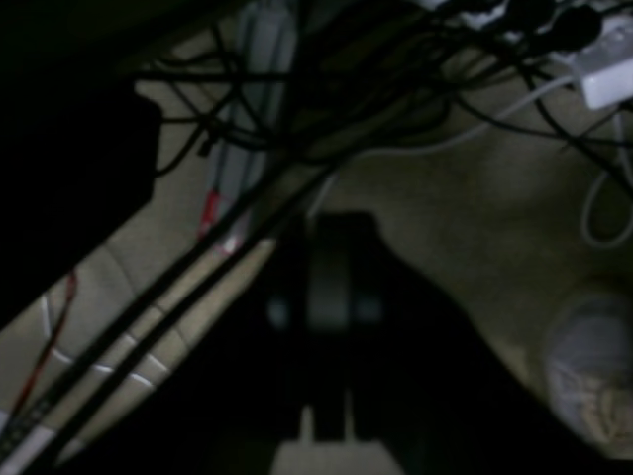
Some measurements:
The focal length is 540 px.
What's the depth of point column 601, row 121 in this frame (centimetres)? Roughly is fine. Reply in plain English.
Relative to the camera, point column 601, row 121 sits at a depth of 69 centimetres.
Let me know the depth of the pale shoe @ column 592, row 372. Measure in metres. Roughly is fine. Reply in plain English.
The pale shoe @ column 592, row 372 is at a depth of 0.74 metres.
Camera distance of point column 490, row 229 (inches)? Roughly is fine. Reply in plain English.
In camera coordinates, point column 490, row 229 has a depth of 31 inches.
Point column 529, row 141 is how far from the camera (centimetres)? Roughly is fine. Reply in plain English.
Seen from the camera, point column 529, row 141 lies at a depth of 73 centimetres.
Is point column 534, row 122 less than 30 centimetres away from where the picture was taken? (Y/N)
N
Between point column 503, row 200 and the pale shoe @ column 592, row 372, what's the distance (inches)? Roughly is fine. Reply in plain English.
A string stretched from point column 503, row 200 to the pale shoe @ column 592, row 372 would measure 11 inches.
